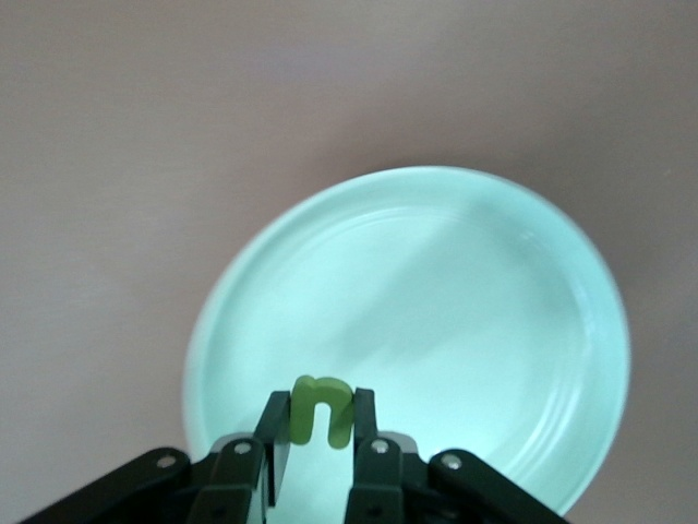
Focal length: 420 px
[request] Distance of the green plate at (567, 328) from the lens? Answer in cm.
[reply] It's about 20 centimeters away.
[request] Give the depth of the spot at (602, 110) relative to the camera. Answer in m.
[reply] Close to 0.20 meters.
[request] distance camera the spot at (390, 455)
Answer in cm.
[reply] Roughly 11 centimeters from the viewpoint.
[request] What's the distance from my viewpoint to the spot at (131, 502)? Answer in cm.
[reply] The spot at (131, 502) sits about 10 centimeters away.
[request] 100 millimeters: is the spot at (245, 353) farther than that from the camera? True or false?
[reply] True.
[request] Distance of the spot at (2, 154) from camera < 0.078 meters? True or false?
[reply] False.
